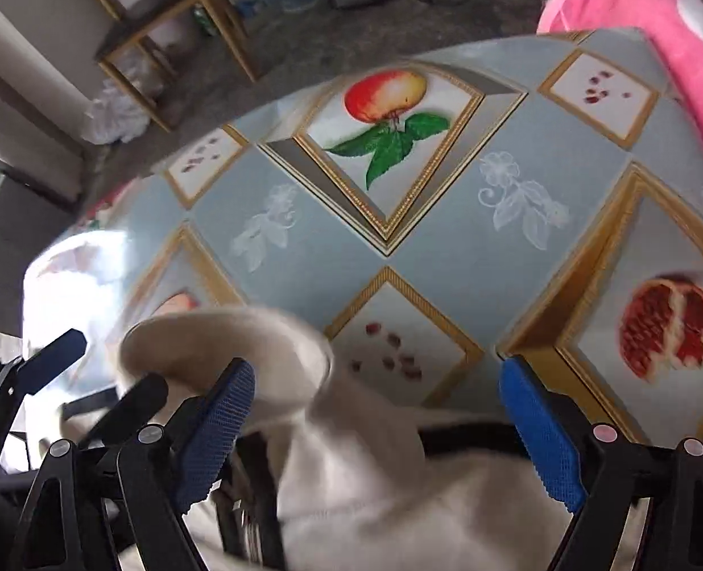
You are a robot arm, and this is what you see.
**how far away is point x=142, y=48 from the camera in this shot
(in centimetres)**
Around 85.2 centimetres

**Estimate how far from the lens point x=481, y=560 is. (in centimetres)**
Around 10.4 centimetres

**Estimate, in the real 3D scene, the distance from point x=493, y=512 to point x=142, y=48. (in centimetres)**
Around 142.8 centimetres

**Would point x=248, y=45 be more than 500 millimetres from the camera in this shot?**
Yes

